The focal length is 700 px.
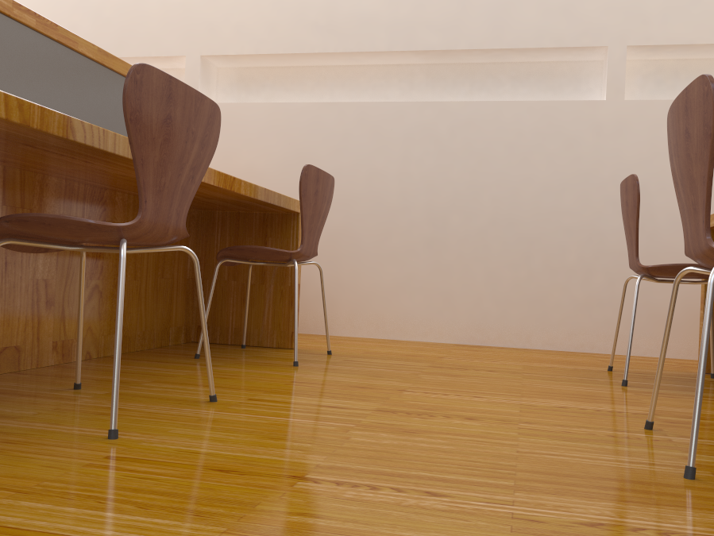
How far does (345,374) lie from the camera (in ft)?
7.26

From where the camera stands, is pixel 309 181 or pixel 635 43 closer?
pixel 309 181

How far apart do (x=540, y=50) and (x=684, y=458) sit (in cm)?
261

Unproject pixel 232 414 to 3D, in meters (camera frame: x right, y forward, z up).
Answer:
(-0.27, 1.52, -0.31)

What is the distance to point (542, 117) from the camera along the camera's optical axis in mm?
3405

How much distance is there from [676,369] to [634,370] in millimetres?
223

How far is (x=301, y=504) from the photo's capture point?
3.09ft

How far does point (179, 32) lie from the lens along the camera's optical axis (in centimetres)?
388

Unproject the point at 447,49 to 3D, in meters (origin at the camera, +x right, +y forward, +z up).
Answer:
(0.45, 3.52, 1.09)

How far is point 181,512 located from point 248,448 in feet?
1.12

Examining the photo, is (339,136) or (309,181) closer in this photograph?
(309,181)

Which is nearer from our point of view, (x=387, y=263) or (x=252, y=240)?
(x=252, y=240)

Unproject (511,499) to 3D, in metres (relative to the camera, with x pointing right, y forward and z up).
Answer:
(0.22, 1.00, -0.33)

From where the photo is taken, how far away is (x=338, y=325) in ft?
11.9

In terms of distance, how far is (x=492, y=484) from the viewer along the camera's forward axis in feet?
3.52

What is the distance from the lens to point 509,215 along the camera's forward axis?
3431mm

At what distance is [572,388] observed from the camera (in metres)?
2.12

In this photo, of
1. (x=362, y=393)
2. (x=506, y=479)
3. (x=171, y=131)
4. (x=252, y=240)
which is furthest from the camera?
(x=252, y=240)

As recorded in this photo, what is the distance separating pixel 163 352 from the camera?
102 inches

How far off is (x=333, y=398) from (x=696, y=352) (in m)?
2.17

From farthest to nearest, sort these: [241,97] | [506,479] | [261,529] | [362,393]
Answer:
1. [241,97]
2. [362,393]
3. [506,479]
4. [261,529]

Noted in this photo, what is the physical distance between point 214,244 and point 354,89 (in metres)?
1.38

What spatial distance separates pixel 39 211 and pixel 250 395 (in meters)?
0.85
